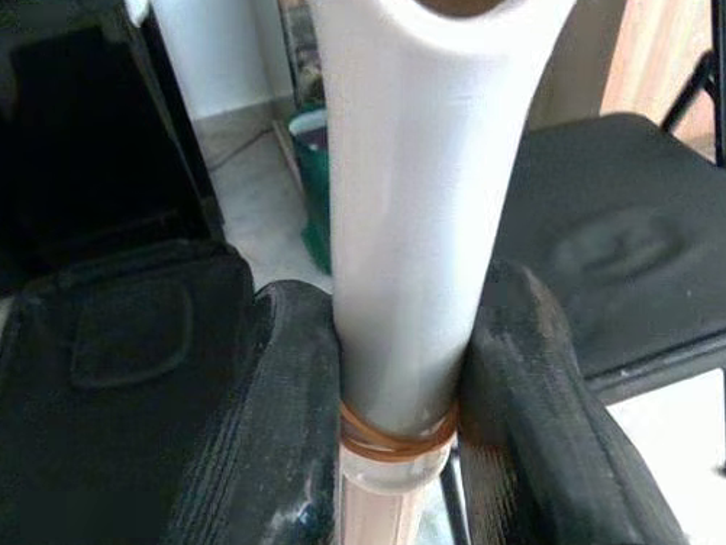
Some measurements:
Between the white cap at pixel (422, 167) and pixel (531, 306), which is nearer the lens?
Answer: The white cap at pixel (422, 167).
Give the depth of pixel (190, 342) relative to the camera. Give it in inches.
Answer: Approximately 31.1 inches.
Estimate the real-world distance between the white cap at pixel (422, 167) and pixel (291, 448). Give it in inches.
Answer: Approximately 1.3 inches.
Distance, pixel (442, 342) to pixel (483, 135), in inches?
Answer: Approximately 1.1 inches.
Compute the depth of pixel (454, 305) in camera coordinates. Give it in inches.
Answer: Approximately 3.0 inches.
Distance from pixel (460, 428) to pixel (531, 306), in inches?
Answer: Approximately 0.8 inches.
